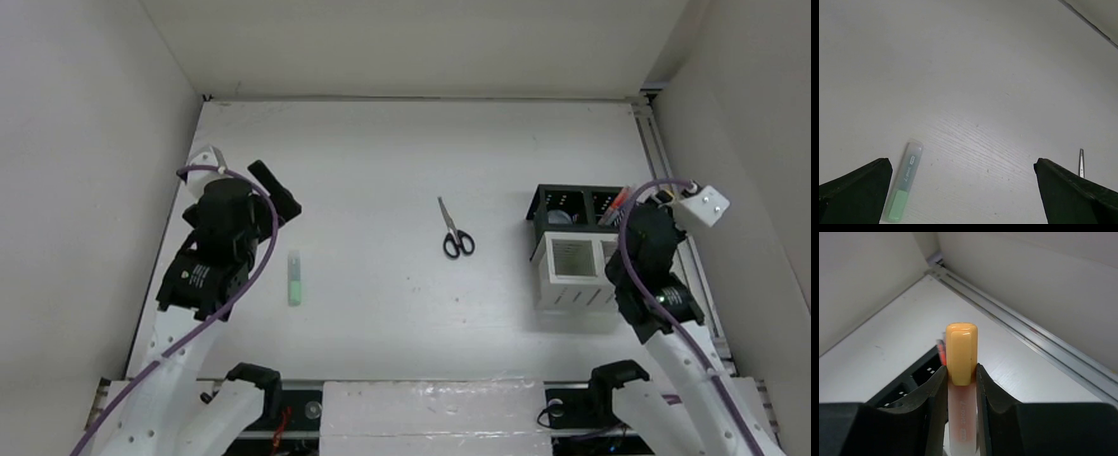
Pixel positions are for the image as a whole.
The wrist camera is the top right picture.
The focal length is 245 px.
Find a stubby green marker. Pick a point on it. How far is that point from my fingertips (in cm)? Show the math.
Where the fingertips would meet: at (963, 163), depth ≈ 14.9 cm
Stubby green marker: at (903, 183), depth ≈ 35.2 cm
Ahead = object depth − fingertip depth = 35.2 − 14.9 = 20.3 cm
Right of the fingertips ≈ -9.4 cm
Down from the fingertips ≈ 5.1 cm
Distance = √(ahead² + right² + down²) = √(20.3² + (-9.4)² + 5.1²) = 22.9 cm
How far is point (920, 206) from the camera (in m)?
0.367
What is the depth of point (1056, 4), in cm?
53.9
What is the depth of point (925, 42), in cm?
40.7
